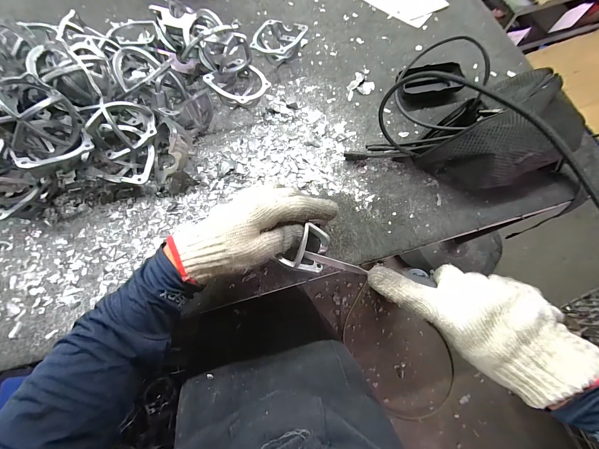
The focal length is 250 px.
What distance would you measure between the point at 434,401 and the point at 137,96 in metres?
1.29

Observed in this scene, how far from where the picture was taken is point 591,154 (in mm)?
400

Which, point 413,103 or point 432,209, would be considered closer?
point 432,209

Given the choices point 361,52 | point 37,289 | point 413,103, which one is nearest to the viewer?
point 37,289

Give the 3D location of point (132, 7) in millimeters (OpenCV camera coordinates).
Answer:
(-333, -434, 507)

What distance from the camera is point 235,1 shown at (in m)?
0.52

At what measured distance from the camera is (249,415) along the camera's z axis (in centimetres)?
34.5

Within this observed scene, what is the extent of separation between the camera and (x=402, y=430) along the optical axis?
3.056ft

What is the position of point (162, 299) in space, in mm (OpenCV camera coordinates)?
(-132, 72, 245)

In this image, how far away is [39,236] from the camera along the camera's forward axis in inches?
14.02

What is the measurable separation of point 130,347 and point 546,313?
38.1 centimetres

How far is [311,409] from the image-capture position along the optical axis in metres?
0.35

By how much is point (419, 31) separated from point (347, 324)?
0.96 metres

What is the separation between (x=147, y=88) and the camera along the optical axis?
0.34 m

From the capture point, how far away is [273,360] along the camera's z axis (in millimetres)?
442

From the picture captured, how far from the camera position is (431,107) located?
1.416 feet

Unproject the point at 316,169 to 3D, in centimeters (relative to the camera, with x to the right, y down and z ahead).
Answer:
(2.6, -8.4, 38.8)

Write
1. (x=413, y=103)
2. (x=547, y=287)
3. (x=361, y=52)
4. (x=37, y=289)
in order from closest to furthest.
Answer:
(x=37, y=289) < (x=413, y=103) < (x=361, y=52) < (x=547, y=287)

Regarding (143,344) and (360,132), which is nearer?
(143,344)

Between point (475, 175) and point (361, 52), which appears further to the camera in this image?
point (361, 52)

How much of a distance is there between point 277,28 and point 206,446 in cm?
65.9

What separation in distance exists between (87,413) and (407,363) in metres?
1.07

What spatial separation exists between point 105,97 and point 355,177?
36.7 cm
